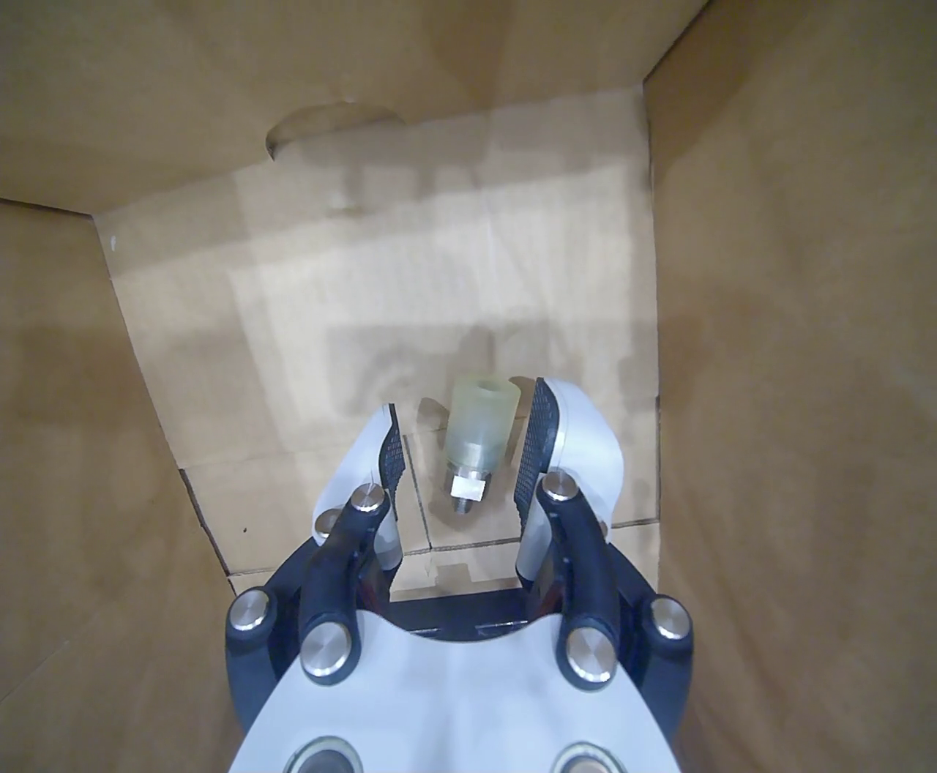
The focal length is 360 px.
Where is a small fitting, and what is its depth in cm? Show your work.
Position in the image: (476, 447)
Opposite edges: (446, 432), (506, 448)
Size in pixels = √((506 − 446)² + (448 − 432)²) = 62 px
True size ≈ 2.4 cm
Distance from the camera = focal length × true size ÷ size in pixels = 360 × 2.4 ÷ 62 = 13.9 cm
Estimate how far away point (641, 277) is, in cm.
15.0
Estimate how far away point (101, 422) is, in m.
0.135
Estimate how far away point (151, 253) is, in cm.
13.8
